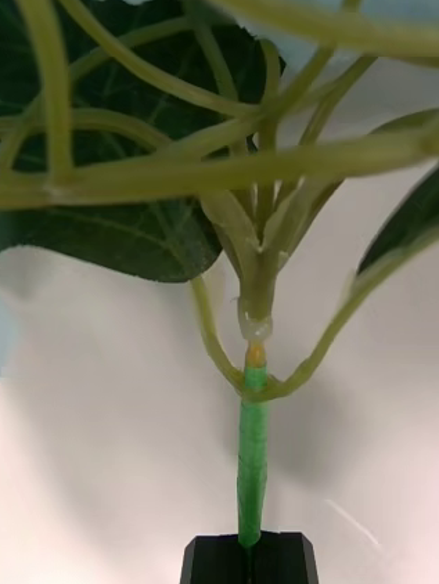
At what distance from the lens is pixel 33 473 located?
139 millimetres

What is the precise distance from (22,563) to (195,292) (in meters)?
0.098

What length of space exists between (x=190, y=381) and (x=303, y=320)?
2.9 cm

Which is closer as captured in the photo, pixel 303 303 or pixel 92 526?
pixel 303 303

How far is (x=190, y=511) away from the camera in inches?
4.98

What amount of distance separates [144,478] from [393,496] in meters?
0.056

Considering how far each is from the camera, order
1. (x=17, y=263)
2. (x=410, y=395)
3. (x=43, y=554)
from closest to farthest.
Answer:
(x=410, y=395)
(x=17, y=263)
(x=43, y=554)

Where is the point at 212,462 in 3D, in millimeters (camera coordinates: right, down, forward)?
(-1, 38, 121)

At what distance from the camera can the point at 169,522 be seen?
129 mm

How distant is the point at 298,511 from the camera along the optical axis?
117mm

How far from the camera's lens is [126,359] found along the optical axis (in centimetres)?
12.1

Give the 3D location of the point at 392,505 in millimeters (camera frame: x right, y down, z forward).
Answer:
(35, 44, 110)

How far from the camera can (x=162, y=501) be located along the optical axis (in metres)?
0.128

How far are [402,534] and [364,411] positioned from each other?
0.028 metres

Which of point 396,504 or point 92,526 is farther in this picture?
point 92,526

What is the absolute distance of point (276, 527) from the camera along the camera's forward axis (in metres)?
0.121

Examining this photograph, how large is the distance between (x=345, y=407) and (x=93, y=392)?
5.7cm

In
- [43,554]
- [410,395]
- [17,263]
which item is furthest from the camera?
[43,554]

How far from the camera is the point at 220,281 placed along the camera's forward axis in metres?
0.104

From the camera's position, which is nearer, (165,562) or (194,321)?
(194,321)

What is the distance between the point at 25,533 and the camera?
14.6cm

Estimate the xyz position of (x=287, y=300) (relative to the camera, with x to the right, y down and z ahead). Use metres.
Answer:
(0.013, 0.002, 0.105)
